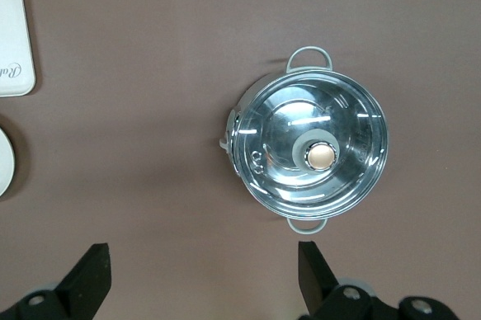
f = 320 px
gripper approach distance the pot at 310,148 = 28.7 cm
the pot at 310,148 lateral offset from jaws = 13.3 cm right
